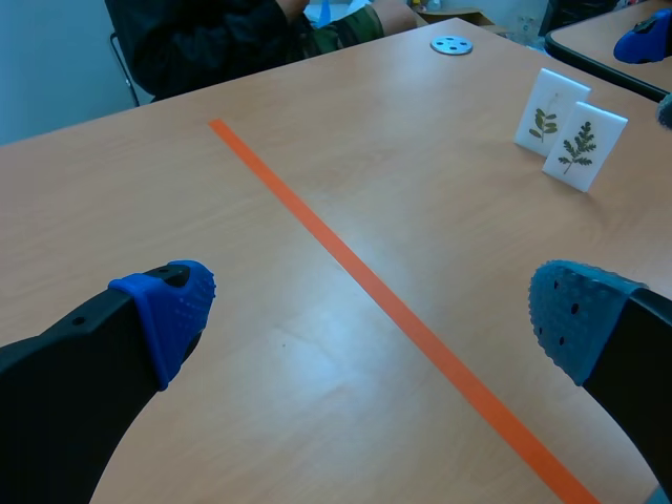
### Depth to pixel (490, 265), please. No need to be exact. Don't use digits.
Forty centimetres

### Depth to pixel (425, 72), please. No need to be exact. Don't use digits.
Sixty-four centimetres

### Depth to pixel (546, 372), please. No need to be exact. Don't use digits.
Thirty-three centimetres

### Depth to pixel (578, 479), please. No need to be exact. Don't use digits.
Twenty-eight centimetres

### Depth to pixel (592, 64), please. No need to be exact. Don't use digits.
Sixty-nine centimetres

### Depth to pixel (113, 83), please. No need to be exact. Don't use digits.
Ninety-eight centimetres

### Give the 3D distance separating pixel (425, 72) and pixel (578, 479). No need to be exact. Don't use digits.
Fifty-seven centimetres

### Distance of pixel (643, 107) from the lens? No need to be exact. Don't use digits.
Sixty centimetres

